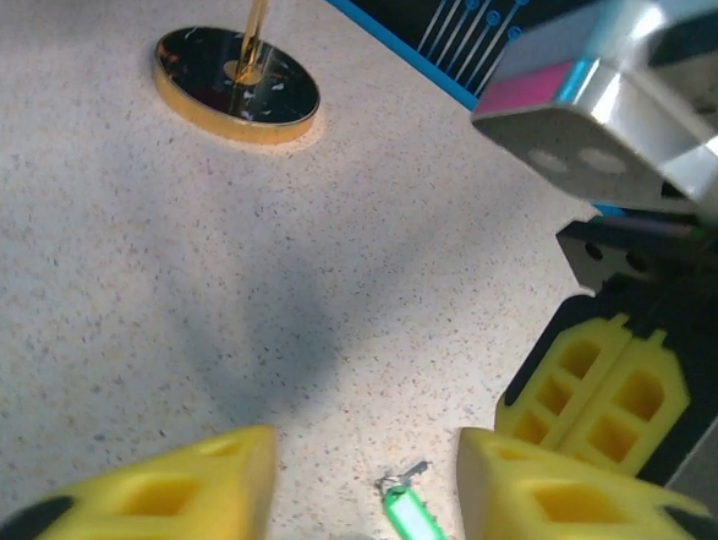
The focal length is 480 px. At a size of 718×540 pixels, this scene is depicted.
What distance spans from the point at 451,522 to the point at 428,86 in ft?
1.77

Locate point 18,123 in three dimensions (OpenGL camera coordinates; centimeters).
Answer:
(-24.4, 10.5, -33.9)

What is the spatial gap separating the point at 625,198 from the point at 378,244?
303 mm

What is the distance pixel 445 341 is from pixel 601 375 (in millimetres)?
259

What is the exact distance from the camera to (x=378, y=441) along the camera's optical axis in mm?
296

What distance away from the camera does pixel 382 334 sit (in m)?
0.35

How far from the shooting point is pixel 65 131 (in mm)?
352

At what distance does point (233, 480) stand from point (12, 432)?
22.1 centimetres

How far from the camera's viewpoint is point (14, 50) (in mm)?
381

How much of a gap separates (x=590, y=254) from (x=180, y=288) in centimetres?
24.9

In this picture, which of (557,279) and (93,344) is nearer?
(93,344)

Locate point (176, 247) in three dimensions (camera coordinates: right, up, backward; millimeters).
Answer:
(-125, 15, -327)

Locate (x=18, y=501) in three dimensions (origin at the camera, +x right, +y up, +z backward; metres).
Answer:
(-0.153, -0.104, -0.210)

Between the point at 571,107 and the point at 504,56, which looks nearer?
the point at 571,107

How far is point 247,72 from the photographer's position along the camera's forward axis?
454 millimetres

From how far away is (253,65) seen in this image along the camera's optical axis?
0.46 metres

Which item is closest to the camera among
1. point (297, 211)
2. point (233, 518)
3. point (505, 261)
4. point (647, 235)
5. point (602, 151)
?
point (233, 518)

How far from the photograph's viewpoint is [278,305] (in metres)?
0.33

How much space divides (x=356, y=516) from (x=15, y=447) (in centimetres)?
17.5

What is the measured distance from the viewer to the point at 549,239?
0.52 meters

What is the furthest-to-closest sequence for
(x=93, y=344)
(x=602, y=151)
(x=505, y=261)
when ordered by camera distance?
(x=505, y=261) → (x=93, y=344) → (x=602, y=151)

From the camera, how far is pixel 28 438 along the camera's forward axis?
226 millimetres

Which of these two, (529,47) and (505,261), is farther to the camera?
(505,261)
